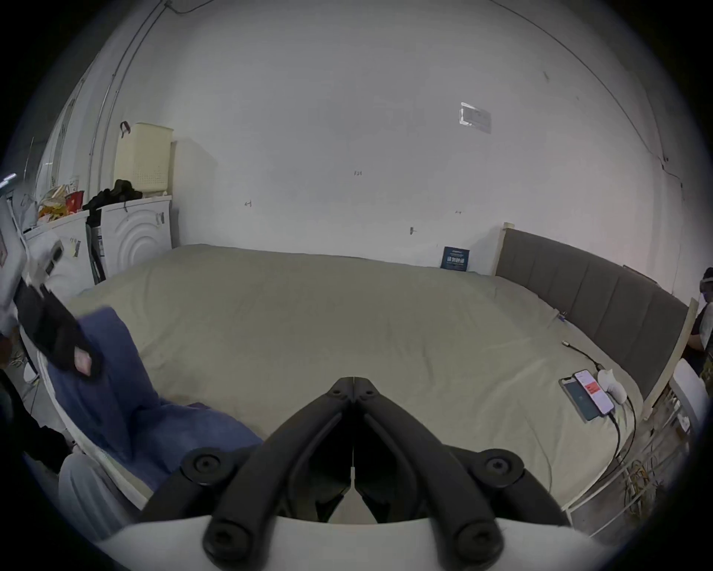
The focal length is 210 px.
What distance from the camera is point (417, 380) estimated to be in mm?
349

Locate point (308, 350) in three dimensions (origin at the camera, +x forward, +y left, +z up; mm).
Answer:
(395, 95, -127)

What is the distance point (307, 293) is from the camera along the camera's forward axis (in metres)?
0.640

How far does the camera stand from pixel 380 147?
0.988m

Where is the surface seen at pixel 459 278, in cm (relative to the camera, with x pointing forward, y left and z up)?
(97.2, -51.2, 3.7)

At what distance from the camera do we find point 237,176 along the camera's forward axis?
1.041 m

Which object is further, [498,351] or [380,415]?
[498,351]

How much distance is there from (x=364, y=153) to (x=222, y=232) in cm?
99.4

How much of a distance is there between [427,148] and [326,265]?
862 mm

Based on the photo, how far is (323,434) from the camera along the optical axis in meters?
0.060

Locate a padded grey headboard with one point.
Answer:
[602, 286]

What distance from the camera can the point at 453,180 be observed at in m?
1.036

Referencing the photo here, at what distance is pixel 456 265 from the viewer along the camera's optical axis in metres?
1.214

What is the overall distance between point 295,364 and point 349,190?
3.239 feet

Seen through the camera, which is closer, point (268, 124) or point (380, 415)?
point (380, 415)

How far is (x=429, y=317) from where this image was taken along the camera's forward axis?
56.7 centimetres

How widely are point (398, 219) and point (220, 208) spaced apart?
111.2 cm

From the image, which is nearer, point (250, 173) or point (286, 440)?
point (286, 440)
